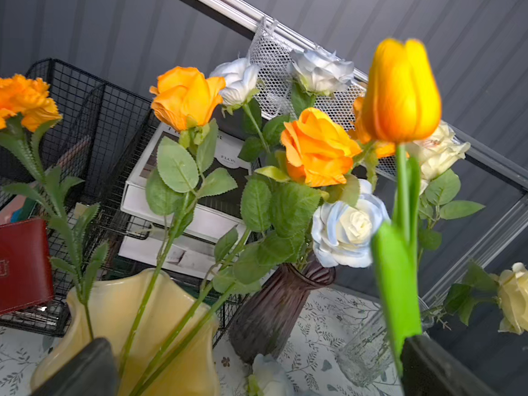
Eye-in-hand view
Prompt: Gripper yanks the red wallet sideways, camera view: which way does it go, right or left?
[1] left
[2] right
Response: [2] right

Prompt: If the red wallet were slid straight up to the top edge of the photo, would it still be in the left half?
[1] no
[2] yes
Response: [2] yes

